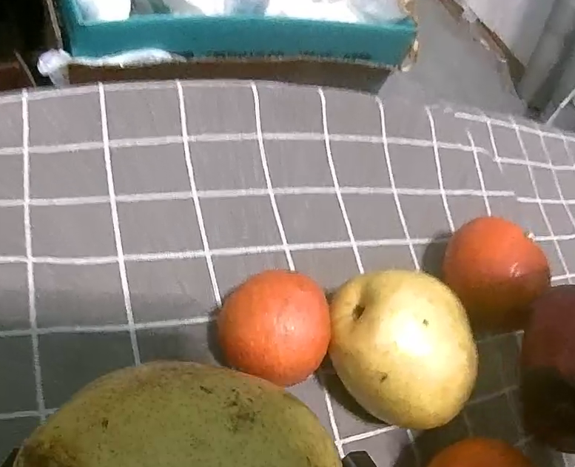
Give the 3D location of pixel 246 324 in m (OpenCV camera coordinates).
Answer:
(-0.015, 0.033, 0.164)

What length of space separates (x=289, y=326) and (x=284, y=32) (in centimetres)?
31.7

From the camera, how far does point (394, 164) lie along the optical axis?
0.278 meters

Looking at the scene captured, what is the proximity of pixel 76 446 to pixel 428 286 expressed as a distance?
0.467 feet

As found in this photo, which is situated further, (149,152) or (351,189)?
(351,189)

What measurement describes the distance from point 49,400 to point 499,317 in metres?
0.216

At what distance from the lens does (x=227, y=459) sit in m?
0.073

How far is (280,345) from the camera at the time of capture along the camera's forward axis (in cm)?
16.1

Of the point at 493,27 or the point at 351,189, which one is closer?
the point at 351,189

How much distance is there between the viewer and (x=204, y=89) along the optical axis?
23.7 centimetres

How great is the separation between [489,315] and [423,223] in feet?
0.243

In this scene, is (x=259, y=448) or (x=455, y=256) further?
(x=455, y=256)

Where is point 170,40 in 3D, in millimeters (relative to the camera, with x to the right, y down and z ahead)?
(-88, -167, 352)

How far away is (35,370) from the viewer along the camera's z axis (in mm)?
145

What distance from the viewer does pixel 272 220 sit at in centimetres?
23.4

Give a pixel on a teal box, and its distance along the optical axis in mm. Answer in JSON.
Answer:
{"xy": [228, 32], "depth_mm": 369}

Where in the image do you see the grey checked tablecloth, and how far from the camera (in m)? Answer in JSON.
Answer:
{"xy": [115, 189], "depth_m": 0.206}

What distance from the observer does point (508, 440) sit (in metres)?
0.221

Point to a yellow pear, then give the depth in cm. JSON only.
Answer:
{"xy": [400, 347], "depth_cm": 15.8}

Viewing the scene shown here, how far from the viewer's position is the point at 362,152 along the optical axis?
270 millimetres
